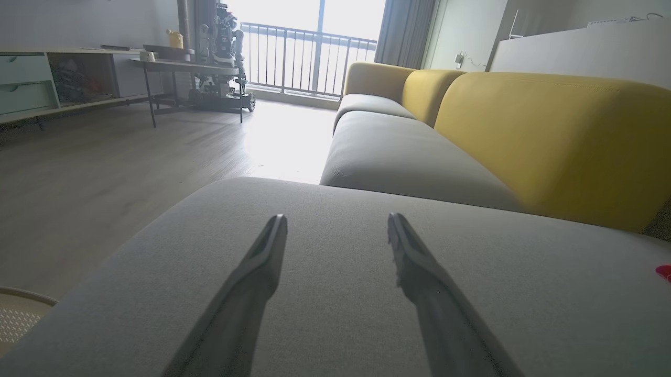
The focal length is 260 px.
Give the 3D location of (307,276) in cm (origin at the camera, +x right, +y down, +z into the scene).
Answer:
(-3.0, 11.5, 30.4)

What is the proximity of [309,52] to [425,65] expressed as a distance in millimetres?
1418

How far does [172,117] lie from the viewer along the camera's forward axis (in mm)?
2082

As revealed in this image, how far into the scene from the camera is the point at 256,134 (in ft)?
6.321

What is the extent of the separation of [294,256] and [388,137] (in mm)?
760

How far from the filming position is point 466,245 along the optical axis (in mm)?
385

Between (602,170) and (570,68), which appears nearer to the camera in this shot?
(602,170)

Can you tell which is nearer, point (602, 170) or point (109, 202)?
point (602, 170)

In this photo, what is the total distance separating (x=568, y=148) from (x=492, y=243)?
0.420 meters

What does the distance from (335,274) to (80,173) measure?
142.5 centimetres

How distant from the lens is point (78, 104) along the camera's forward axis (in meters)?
1.555

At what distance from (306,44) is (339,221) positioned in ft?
10.714

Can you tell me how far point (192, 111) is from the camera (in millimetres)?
2315

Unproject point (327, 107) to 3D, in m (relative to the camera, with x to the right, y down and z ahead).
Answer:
(-0.072, -0.909, 3.183)

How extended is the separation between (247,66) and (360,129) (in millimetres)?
2823

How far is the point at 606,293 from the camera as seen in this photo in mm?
315

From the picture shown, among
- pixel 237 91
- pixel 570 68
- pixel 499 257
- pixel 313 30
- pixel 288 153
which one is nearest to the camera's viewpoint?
pixel 499 257

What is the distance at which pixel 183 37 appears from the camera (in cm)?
249.9

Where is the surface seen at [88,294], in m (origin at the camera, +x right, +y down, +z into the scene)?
(-0.270, 0.127, 0.270)

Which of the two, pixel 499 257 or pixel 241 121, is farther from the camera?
pixel 241 121

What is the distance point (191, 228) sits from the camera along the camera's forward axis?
14.76 inches

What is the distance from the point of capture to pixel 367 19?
9.825 feet

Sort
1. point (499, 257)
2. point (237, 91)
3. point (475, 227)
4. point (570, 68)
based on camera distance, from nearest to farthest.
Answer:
point (499, 257) → point (475, 227) → point (570, 68) → point (237, 91)
